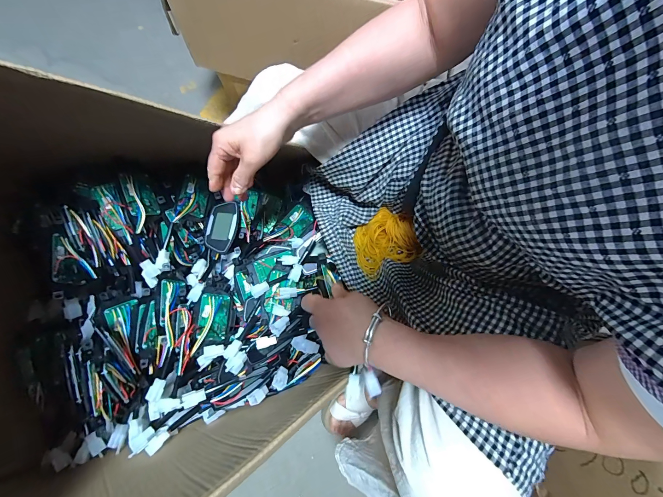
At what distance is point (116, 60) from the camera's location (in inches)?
38.65

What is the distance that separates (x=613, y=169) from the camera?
18.2 centimetres

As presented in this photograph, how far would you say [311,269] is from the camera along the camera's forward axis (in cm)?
54.7

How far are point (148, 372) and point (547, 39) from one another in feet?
1.988

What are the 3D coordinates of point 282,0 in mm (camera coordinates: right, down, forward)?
(-82, -421, 498)

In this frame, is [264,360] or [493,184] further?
[264,360]

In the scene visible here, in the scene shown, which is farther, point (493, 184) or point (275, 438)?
point (275, 438)

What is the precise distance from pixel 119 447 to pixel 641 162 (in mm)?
668

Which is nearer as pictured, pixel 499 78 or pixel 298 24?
pixel 499 78

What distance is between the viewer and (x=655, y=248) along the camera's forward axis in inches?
6.85

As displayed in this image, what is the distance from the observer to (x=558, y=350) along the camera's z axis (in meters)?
0.299

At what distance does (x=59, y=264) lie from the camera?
1.421ft

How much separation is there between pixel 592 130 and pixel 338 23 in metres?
0.476

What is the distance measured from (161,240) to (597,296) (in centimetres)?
61.7

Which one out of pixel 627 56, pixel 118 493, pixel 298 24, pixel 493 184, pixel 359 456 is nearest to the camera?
pixel 627 56

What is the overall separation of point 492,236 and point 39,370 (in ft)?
2.156

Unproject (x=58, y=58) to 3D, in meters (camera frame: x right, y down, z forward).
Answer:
(-0.898, -0.625, 0.967)

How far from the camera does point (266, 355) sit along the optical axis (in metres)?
0.470

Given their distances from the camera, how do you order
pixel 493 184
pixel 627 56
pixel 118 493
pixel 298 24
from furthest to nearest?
1. pixel 298 24
2. pixel 118 493
3. pixel 493 184
4. pixel 627 56

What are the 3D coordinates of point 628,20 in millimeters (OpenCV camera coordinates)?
(165, -126, 163)

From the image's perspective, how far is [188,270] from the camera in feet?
1.920

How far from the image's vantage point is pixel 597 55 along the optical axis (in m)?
0.179

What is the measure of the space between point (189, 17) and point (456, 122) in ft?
1.967
